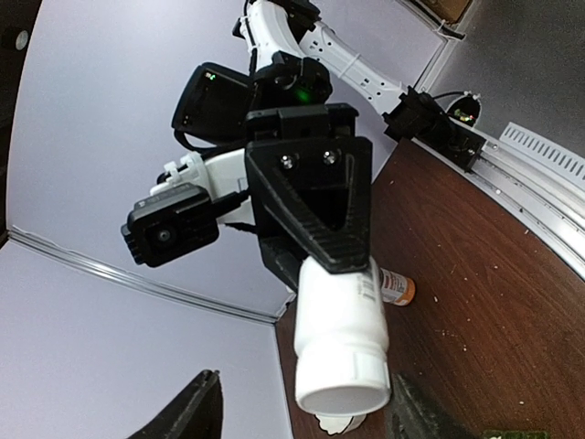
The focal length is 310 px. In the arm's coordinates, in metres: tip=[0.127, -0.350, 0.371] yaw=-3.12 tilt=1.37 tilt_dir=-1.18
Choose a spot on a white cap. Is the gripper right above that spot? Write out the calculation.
White cap: at (342, 380)
Spot straight below the gripper: (578, 377)
Error right in the picture ~ 0.024 m (measured parallel to the ground, though from here the point appears left of the landing spot)
Error up in the picture ~ -0.003 m
Picture right, in the arm's axes = (cos(yaw), sin(yaw)) = (cos(-3.12), sin(-3.12)) = (-1.000, -0.022)
Picture up, in the arm's axes = (-sin(yaw), cos(yaw)) = (0.022, -1.000)
Move = error right * picture right + error up * picture up = 0.024 * (-1.000, -0.022) + (-0.003) * (0.022, -1.000) = (-0.024, 0.002) m
Goal = tip + move = (0.127, -0.350) + (-0.024, 0.002) = (0.103, -0.348) m
Distance to move = sqrt((-0.024)**2 + 0.002**2) = 0.024 m
Lined up (within 0.02 m)? 0.024 >= 0.02, so no
